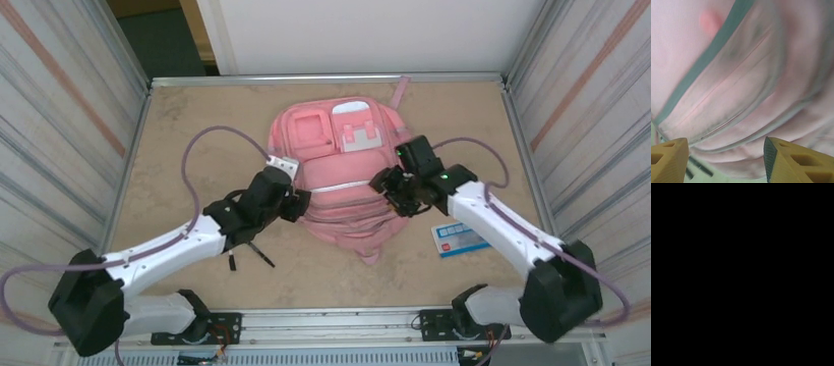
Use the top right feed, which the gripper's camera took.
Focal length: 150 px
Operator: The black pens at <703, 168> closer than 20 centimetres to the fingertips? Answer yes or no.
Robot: no
